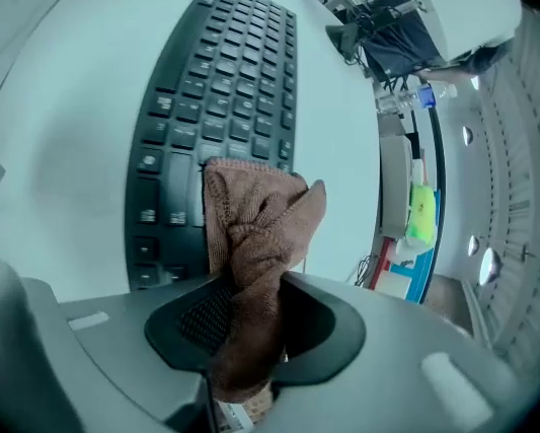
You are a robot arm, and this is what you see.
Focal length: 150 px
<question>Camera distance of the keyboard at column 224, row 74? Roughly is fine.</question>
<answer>3 in</answer>
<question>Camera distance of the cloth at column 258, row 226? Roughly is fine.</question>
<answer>4 in</answer>
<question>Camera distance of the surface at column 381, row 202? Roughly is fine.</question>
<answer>14 in</answer>
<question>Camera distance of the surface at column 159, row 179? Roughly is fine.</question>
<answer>3 in</answer>
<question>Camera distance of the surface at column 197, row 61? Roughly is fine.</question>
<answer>3 in</answer>
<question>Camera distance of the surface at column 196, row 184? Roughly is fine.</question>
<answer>4 in</answer>
